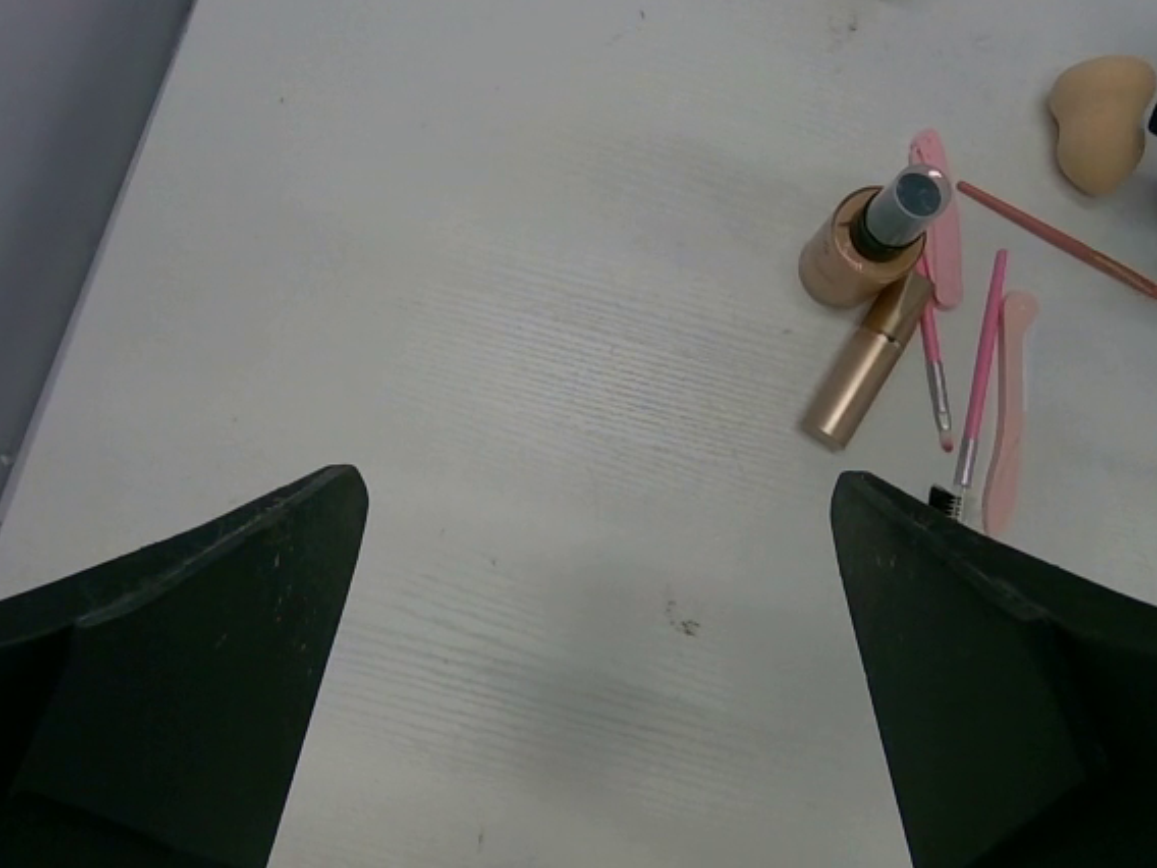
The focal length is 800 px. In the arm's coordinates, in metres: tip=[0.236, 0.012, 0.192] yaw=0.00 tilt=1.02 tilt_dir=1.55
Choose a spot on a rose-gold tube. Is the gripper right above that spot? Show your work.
Rose-gold tube: at (860, 371)
Going straight down, the gripper lands at: (597, 496)
Offset right in the image ≈ 0.105 m
Offset up in the image ≈ 0.050 m
Image right, in the arm's axes = (cos(yaw), sin(yaw)) = (cos(0.00), sin(0.00)) = (1.000, 0.000)
Image up, in the arm's axes = (-sin(yaw), cos(yaw)) = (0.000, 1.000)
Move = offset right · image right + offset up · image up = 0.105 · (1.000, 0.000) + 0.050 · (0.000, 1.000) = (0.105, 0.050) m
Goal = tip + move = (0.236, 0.012) + (0.105, 0.050) = (0.341, 0.062) m
Distance to move = √(0.105² + 0.050²) = 0.116 m
Lined up (within 0.02 m)? 0.116 ≥ 0.02, so no
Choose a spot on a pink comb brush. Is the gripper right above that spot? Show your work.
Pink comb brush: at (999, 269)
Going straight down, the gripper lands at: (597, 496)
Offset right in the image ≈ 0.172 m
Offset up in the image ≈ 0.098 m
Image right, in the arm's axes = (cos(yaw), sin(yaw)) = (cos(0.00), sin(0.00)) = (1.000, 0.000)
Image up, in the arm's axes = (-sin(yaw), cos(yaw)) = (0.000, 1.000)
Move = offset right · image right + offset up · image up = 0.172 · (1.000, 0.000) + 0.098 · (0.000, 1.000) = (0.172, 0.098) m
Goal = tip + move = (0.236, 0.012) + (0.172, 0.098) = (0.408, 0.110) m
Distance to move = √(0.172² + 0.098²) = 0.198 m
Lined up (within 0.02 m)? 0.198 ≥ 0.02, so no
